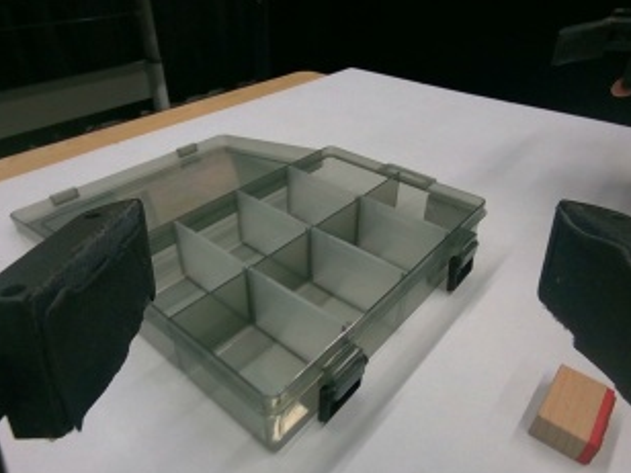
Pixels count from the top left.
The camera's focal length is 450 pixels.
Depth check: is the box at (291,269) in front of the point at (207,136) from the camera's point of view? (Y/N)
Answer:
Y
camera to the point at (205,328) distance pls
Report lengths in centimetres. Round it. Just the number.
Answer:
22
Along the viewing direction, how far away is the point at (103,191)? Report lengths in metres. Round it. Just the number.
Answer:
0.36
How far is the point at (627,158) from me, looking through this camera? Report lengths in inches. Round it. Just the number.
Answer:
18
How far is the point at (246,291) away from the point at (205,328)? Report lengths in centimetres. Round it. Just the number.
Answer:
3
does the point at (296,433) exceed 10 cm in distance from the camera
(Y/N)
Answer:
Y
